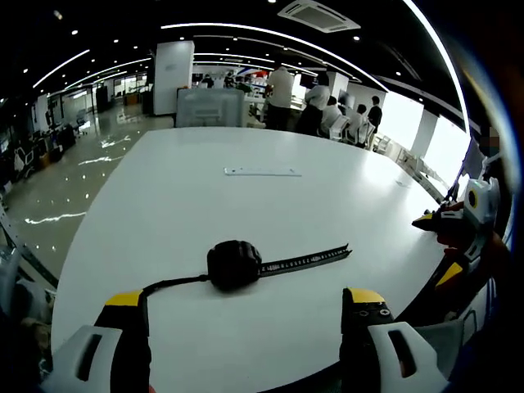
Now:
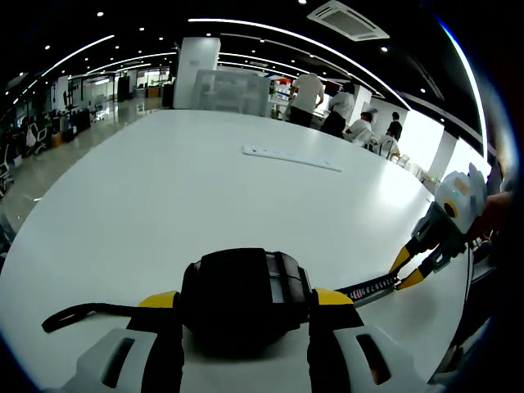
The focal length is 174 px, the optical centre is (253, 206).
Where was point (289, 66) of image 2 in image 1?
[264, 60]
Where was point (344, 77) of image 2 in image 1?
[319, 65]
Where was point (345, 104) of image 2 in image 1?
[320, 97]
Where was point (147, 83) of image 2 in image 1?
[125, 91]
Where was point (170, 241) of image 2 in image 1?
[193, 241]
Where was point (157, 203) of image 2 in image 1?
[179, 220]
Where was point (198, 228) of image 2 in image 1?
[207, 232]
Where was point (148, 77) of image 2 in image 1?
[125, 84]
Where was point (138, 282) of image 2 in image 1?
[181, 265]
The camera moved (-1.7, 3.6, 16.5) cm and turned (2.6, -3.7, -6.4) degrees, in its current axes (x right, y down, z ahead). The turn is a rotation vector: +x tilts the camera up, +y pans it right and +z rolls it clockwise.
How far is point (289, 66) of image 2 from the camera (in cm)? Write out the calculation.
Same point in image 1: (264, 60)
Lens distortion: too large to triangulate
Estimated depth ≈ 476.7 cm
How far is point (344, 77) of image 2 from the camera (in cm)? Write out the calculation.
Same point in image 1: (319, 65)
Lens distortion: too large to triangulate
Estimated depth ≈ 426.4 cm
